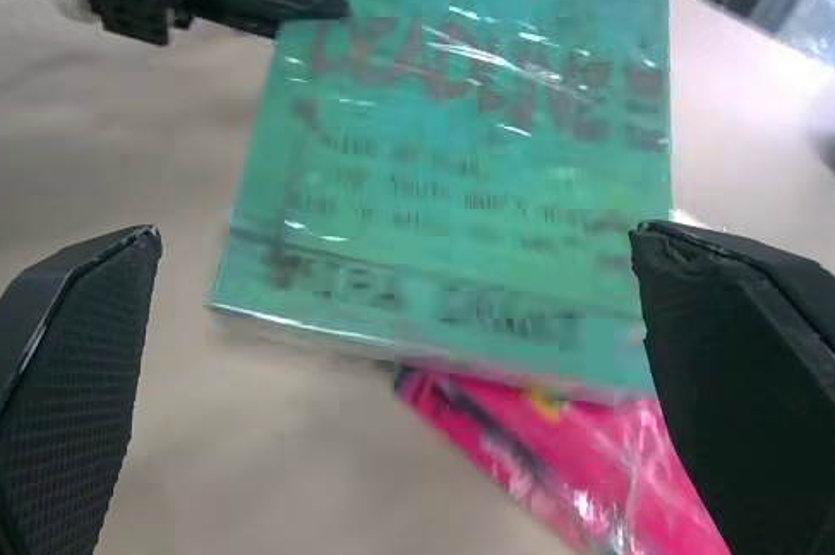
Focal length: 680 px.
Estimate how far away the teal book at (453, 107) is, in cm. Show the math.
True size ≈ 15.3 cm
Edges: (271, 64), (668, 158)
Size in the image = √((668 − 271)² + (158 − 64)²) = 408 px
Depth = focal length × true size / size in the image = 680 × 15.3 / 408 = 25.5 cm
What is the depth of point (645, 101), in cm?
25.5
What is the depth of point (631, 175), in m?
0.244
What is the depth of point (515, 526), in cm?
23.1
